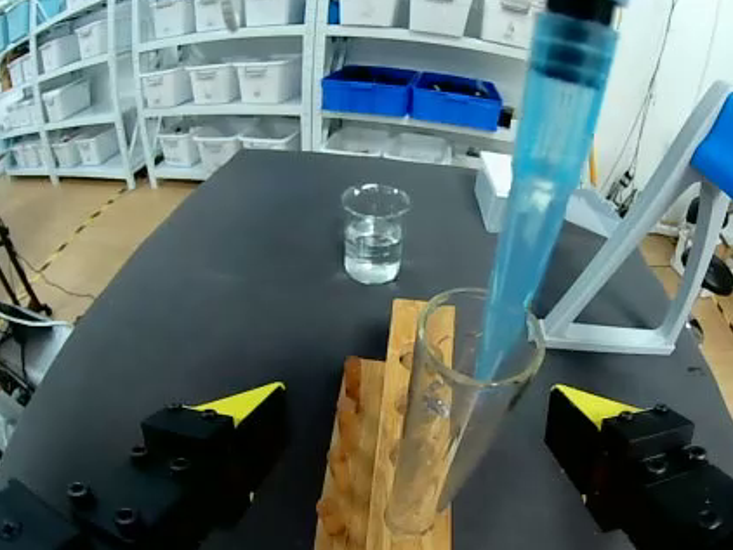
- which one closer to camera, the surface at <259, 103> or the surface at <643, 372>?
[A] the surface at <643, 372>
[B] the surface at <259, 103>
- A
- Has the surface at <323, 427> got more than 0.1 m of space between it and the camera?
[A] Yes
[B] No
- A
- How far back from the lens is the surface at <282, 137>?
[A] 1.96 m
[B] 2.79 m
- A
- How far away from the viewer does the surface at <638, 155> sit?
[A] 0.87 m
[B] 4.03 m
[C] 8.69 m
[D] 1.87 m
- D
